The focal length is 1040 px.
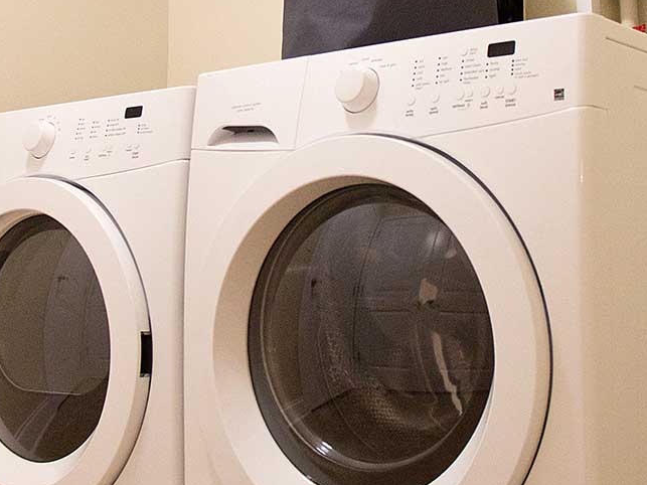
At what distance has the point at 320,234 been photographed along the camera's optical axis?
1.30m

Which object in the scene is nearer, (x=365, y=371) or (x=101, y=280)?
(x=365, y=371)

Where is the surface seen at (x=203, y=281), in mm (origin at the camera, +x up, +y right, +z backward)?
(-51, -157, -1364)

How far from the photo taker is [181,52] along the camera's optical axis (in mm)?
2487

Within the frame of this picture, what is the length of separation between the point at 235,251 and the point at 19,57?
3.42 ft

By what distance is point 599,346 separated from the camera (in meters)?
1.07

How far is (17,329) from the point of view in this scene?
1.65m

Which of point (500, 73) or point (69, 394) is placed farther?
point (69, 394)

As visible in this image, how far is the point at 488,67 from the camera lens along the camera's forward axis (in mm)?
1161

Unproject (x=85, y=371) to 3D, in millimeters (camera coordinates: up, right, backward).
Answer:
(-193, -356, -1553)

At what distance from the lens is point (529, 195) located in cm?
111

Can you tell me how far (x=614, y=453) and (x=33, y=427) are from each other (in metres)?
0.93

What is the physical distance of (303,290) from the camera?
4.31ft

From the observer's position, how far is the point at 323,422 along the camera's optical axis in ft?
4.26

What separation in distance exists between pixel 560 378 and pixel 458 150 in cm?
28

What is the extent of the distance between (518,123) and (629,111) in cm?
13

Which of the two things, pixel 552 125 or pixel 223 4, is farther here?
pixel 223 4

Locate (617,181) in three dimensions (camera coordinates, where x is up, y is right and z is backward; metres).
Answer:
(0.07, 0.32, -1.12)

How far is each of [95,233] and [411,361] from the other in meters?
0.54

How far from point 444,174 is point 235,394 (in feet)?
1.34

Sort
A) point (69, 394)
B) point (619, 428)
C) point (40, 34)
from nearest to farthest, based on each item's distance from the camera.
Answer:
point (619, 428) < point (69, 394) < point (40, 34)

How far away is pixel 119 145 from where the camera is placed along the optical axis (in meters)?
1.54

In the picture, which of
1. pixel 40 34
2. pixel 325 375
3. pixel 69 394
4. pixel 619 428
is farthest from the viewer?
pixel 40 34
